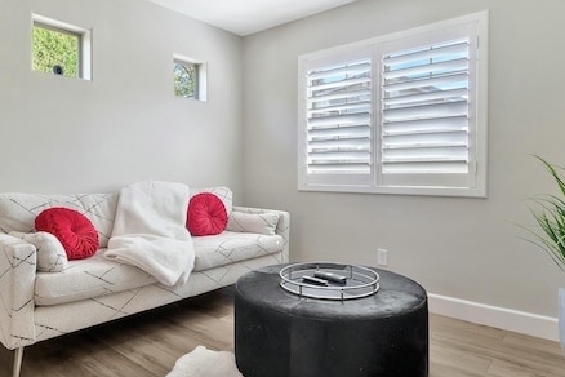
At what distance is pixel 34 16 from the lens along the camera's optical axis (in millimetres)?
2535

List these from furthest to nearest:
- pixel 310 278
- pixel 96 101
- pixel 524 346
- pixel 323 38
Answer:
pixel 323 38 > pixel 96 101 > pixel 524 346 > pixel 310 278

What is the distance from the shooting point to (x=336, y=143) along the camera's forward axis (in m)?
3.36

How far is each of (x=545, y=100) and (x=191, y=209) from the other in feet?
8.40

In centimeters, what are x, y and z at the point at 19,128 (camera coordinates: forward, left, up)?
(245, 173, 40)

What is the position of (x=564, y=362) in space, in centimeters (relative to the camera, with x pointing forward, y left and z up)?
(214, -150, -93)

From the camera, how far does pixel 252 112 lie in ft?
13.1

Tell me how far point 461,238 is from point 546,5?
157cm

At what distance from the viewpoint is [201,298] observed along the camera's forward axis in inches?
123

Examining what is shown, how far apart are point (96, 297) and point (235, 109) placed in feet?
8.09

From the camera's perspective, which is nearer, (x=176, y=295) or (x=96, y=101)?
(x=176, y=295)

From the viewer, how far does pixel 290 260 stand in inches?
145

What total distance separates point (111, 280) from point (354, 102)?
2.28 m

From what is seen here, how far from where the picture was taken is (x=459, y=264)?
9.12 ft

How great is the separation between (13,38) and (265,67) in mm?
2160

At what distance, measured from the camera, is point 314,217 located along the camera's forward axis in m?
3.52

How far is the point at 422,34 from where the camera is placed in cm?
286

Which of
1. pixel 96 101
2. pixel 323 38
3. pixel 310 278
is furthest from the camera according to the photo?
pixel 323 38

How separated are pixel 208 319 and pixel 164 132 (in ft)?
5.37

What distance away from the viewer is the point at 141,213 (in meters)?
2.74

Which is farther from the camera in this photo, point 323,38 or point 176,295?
point 323,38

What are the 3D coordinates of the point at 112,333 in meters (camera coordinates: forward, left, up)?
(2.43, 1.09, -0.93)

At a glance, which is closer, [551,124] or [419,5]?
[551,124]
